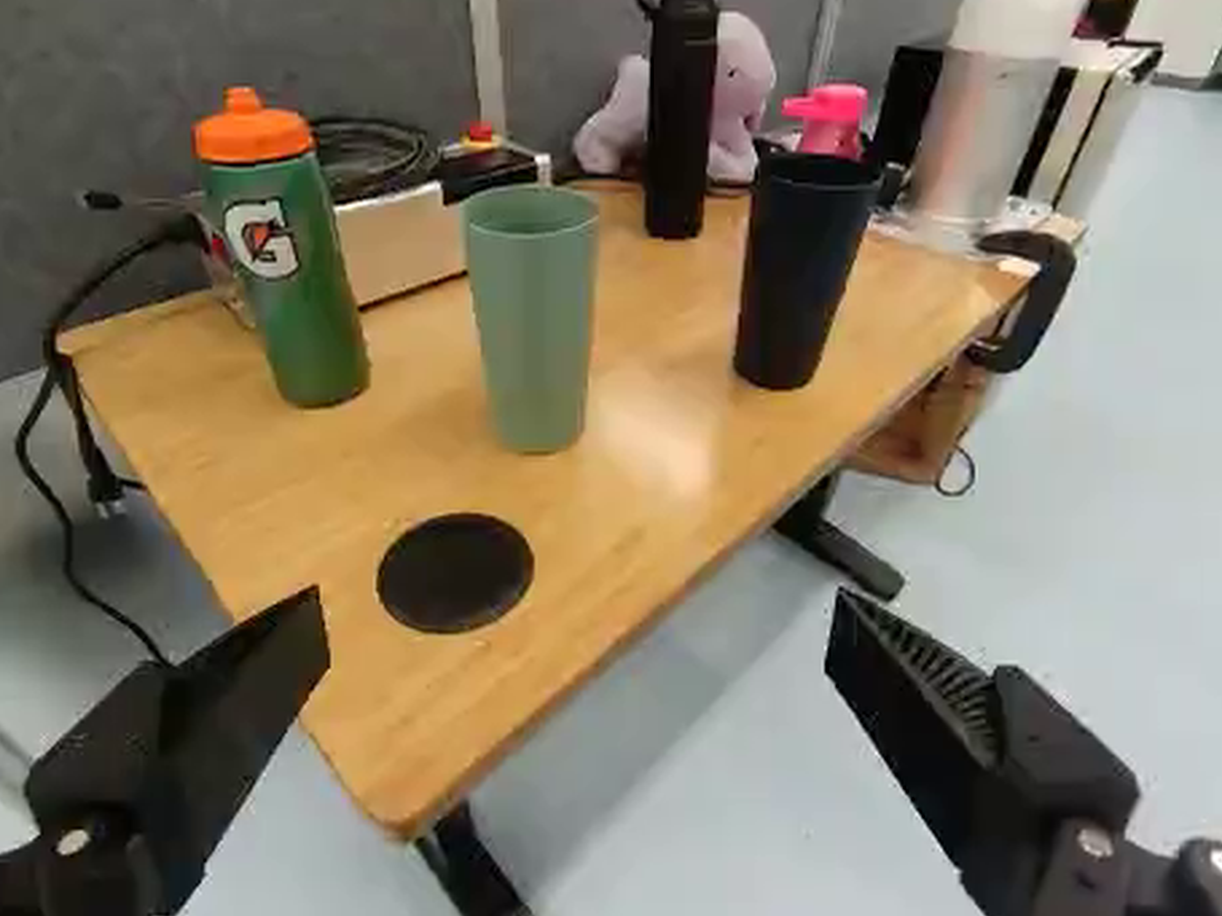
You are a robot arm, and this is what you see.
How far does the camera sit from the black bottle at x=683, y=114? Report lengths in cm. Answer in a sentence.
Measured from the camera, the black bottle at x=683, y=114 is 70.0 centimetres away.
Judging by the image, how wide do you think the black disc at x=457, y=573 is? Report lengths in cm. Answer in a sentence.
To grasp the black disc at x=457, y=573, the gripper must open about 9.1 centimetres.
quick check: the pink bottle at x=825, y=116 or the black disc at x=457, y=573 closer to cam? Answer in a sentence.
Measured from the camera, the closer of the pink bottle at x=825, y=116 and the black disc at x=457, y=573 is the black disc.
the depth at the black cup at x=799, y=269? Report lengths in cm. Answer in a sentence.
In this image, the depth of the black cup at x=799, y=269 is roughly 46.5 centimetres.
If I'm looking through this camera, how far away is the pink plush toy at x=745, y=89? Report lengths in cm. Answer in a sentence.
The pink plush toy at x=745, y=89 sits 82.6 centimetres from the camera.
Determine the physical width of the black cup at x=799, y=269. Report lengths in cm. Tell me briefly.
For the black cup at x=799, y=269, the width is 7.3 centimetres.
